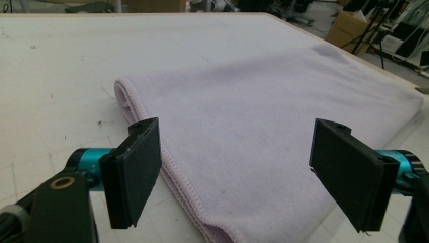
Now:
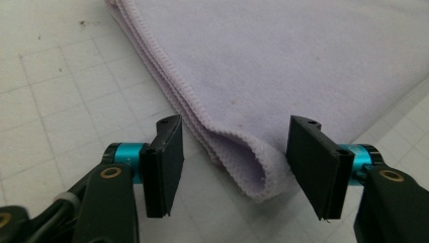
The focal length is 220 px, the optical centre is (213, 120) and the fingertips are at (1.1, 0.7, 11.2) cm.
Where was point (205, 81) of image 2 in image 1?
[201, 174]
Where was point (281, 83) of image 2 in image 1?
[261, 173]
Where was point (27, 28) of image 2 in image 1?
[56, 129]
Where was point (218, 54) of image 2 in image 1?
[210, 150]
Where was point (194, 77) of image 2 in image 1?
[192, 172]
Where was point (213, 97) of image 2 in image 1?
[207, 188]
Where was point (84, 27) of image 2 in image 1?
[101, 127]
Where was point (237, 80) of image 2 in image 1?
[225, 172]
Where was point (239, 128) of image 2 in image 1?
[229, 214]
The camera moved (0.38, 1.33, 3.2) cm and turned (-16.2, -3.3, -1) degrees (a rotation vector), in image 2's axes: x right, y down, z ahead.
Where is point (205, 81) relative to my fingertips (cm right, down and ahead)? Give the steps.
Same point in image 1: (201, 174)
Lens distortion: small
With the camera's turn undone = (201, 174) rotated by (16.2, 3.3, 1) degrees = (214, 111)
Shift in y = 111 - 81 = 30 px
Pixels from centre = 111 - 120 = -9 px
Depth = (focal length * move down - pixels from centre * move ahead) / shift = (220 * 1.33 - (-9) * 3.2) / 30 = (292.6 - (-28.8)) / 30 = 321.4 / 30 = 10.7 cm
Right of the camera = (x - centre x) * depth / focal length = (205 - 213) * 10.7 / 220 = -0.4 cm
Down from the camera = (y - centre y) * depth / focal length = (81 - 120) * 10.7 / 220 = -1.9 cm
Offset = (right, down, depth) - fingertips = (-0.4, -1.9, 10.7) - (1.1, 0.7, 11.2) = (-1.5, -2.6, -0.5) cm
Would closing now pinch that exact spot? no
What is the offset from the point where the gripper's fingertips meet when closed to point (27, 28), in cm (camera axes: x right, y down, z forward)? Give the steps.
Same point in image 1: (56, 129)
Lens distortion: small
With the camera's turn undone = (56, 129) rotated by (16.2, 3.3, 1) degrees = (70, 64)
Shift in x = 70 - 27 = 43 px
Pixels from centre = 70 - 213 = -143 px
Depth = (focal length * move right - pixels from centre * move ahead) / shift = (220 * 0.38 - (-143) * 3.2) / 43 = (83.6 - (-457.6)) / 43 = 541.2 / 43 = 12.6 cm
Right of the camera: about -10.8 cm
Down from the camera: about -5.3 cm
Offset = (right, down, depth) - fingertips = (-10.8, -5.3, 12.6) - (1.1, 0.7, 11.2) = (-11.9, -6.0, 1.4) cm
Would closing now pinch that exact spot? no
